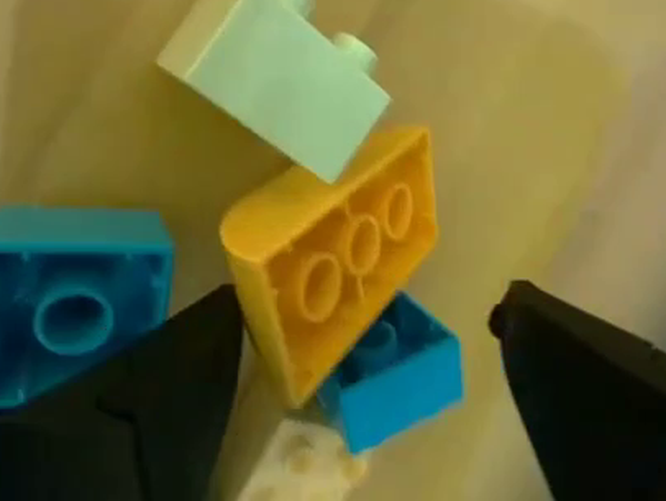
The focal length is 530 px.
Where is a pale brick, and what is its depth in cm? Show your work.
Position in the image: (276, 74)
Edge pixels: (241, 126), (312, 25)
Apparent span = √((312 - 241)² + (126 - 25)²) = 123 px
True span ≈ 1.9 cm
Distance = focal length · true span / apparent span = 530 · 1.9 / 123 = 8.2 cm
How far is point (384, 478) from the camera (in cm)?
18.3
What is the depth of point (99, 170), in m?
0.111
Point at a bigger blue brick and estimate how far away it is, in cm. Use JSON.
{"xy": [68, 304], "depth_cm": 9.5}
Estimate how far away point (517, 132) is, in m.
0.153
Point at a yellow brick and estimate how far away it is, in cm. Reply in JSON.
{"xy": [333, 265], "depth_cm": 9.7}
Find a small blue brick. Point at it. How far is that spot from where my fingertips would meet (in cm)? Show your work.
Where the fingertips would meet: pixel (370, 303), depth ≈ 11.0 cm
Small blue brick: pixel (391, 370), depth ≈ 11.4 cm
Ahead = object depth - fingertip depth = 11.4 - 11.0 = 0.4 cm
Right of the fingertips ≈ 0.5 cm
Down from the fingertips ≈ 1.5 cm
Straight-line distance = √(ahead² + right² + down²) = √(0.4² + 0.5² + 1.5²) = 1.6 cm
